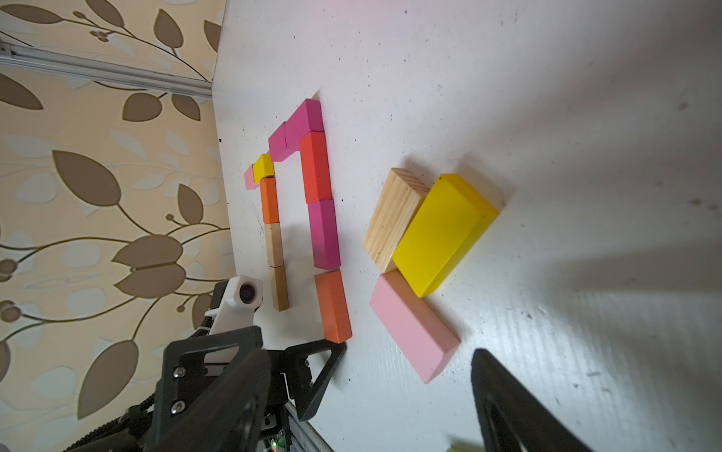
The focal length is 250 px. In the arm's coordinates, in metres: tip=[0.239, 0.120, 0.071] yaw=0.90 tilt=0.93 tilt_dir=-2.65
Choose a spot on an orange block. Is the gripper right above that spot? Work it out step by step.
Orange block: pixel (331, 307)
Spot straight below the gripper: (463, 312)
Error right in the image: about -0.119 m
Error up in the image: about -0.038 m
Image right, in the arm's axes = (cos(yaw), sin(yaw)) = (cos(0.90), sin(0.90)) = (0.622, 0.783)
Image up, in the arm's axes = (-sin(yaw), cos(yaw)) = (-0.783, 0.622)
Move = error right * image right + error up * image up = -0.119 * (0.622, 0.783) + (-0.038) * (-0.783, 0.622) = (-0.044, -0.117) m
Goal = tip + move = (0.239, 0.120) + (-0.044, -0.117) = (0.195, 0.003) m
Length of the move = sqrt((-0.044)^2 + (-0.117)^2) = 0.125 m
Lined up (within 0.02 m)? 0.125 >= 0.02, so no
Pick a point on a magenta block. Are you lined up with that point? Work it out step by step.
Magenta block: pixel (324, 234)
Spot straight below the gripper: (463, 312)
Error right in the image: about -0.128 m
Error up in the image: about 0.023 m
Image right, in the arm's axes = (cos(yaw), sin(yaw)) = (cos(0.90), sin(0.90)) = (0.622, 0.783)
Image up, in the arm's axes = (-sin(yaw), cos(yaw)) = (-0.783, 0.622)
Move = error right * image right + error up * image up = -0.128 * (0.622, 0.783) + 0.023 * (-0.783, 0.622) = (-0.098, -0.086) m
Goal = tip + move = (0.239, 0.120) + (-0.098, -0.086) = (0.141, 0.034) m
Length of the move = sqrt((-0.098)^2 + (-0.086)^2) = 0.130 m
Lined up (within 0.02 m)? 0.130 >= 0.02, so no
